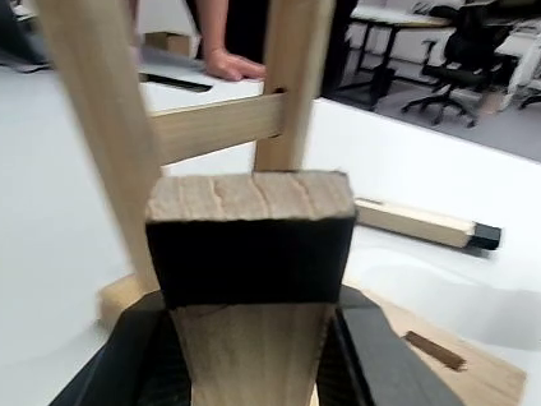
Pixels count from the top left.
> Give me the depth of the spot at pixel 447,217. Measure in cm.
Depth: 40.0 cm.
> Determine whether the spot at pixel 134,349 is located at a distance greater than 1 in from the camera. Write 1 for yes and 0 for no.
1
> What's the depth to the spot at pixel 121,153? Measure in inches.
Around 6.6 in.
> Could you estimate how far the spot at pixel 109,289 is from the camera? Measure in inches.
9.3 in, roughly.
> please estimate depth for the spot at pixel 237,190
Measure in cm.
6.2 cm from the camera.
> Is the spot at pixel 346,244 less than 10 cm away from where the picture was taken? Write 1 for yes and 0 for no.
1
